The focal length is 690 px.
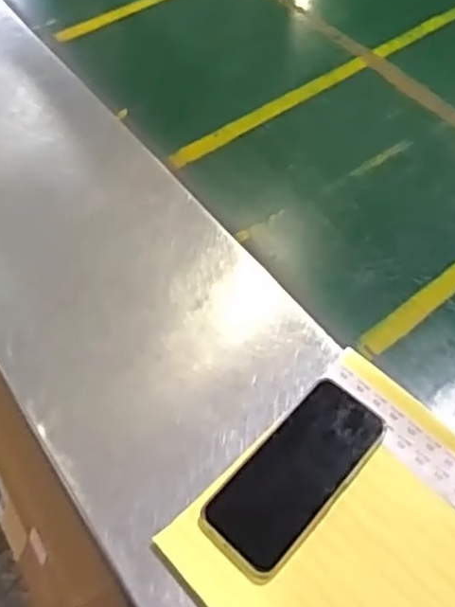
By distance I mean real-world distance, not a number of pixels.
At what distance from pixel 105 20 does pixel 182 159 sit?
358 mm

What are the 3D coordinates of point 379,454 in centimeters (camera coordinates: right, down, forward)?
(13.1, 12.5, 60.7)

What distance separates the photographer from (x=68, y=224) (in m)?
0.789

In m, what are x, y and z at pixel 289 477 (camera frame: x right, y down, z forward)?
(0.054, 0.141, 0.600)

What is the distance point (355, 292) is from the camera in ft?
2.438

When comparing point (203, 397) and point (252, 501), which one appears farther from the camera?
point (203, 397)

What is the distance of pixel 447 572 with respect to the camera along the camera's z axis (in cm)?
55.8

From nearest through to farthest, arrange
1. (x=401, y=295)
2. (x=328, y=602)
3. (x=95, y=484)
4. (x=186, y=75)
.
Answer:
(x=328, y=602), (x=95, y=484), (x=401, y=295), (x=186, y=75)

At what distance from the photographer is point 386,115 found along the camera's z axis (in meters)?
0.896

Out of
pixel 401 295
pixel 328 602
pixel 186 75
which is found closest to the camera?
pixel 328 602

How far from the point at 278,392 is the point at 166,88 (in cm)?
56.4

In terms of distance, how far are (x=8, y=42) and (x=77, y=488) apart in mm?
675

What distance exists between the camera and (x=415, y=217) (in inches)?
31.33

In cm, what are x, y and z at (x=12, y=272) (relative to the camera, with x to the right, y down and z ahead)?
(-22.4, -3.7, 75.6)

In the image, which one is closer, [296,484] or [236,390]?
[296,484]

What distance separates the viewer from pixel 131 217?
79.2 centimetres

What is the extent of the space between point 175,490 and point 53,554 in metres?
0.173

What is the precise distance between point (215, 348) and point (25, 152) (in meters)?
0.354

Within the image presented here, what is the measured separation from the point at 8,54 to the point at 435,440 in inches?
30.13

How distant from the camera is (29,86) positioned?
0.911 meters

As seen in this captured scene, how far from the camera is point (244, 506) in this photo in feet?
1.946

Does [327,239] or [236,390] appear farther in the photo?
[327,239]

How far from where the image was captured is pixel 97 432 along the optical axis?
0.650 m
